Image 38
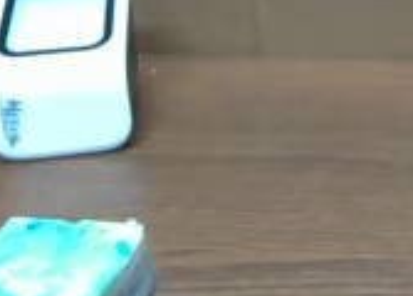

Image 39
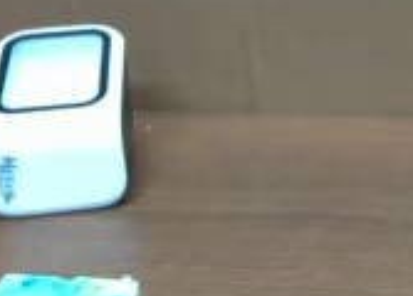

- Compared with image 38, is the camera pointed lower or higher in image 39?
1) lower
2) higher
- 2)
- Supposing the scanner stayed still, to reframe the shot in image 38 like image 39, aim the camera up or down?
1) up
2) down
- 1)
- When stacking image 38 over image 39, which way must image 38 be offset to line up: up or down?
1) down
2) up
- 1)
